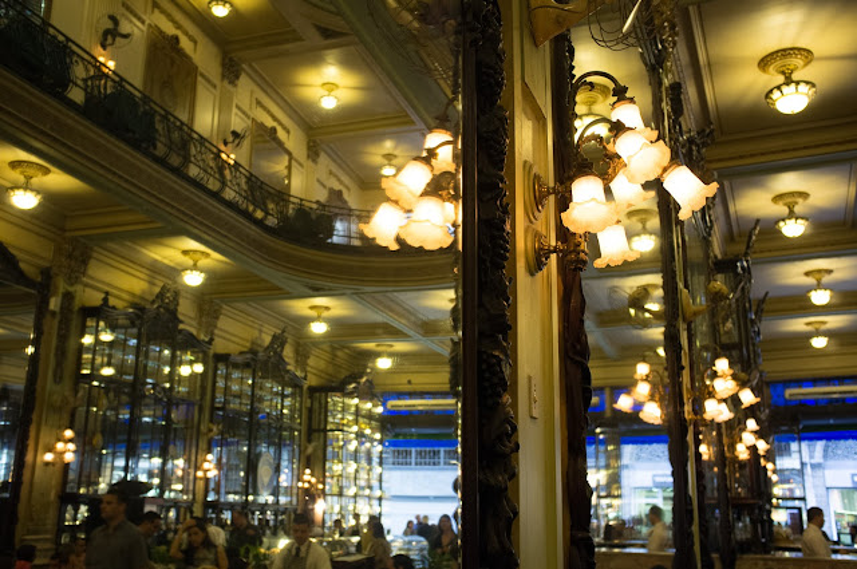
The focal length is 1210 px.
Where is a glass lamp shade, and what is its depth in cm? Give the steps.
Pixel: (588, 206)
Endpoints: (588, 176), (588, 232)
Apparent size = 232 - 176 = 56 px
Actual size ≈ 12.8 cm
Distance = focal length × actual size / apparent size = 1210 × 12.8 / 56 = 276.6 cm
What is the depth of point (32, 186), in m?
1.821
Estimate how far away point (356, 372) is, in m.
1.865
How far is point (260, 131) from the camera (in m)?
1.918
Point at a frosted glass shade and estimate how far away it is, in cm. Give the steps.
Pixel: (687, 190)
Endpoints: (668, 170), (703, 206)
Apparent size = √((703 - 668)² + (206 - 170)²) = 50 px
Actual size ≈ 12.2 cm
Distance = focal length × actual size / apparent size = 1210 × 12.2 / 50 = 295.2 cm
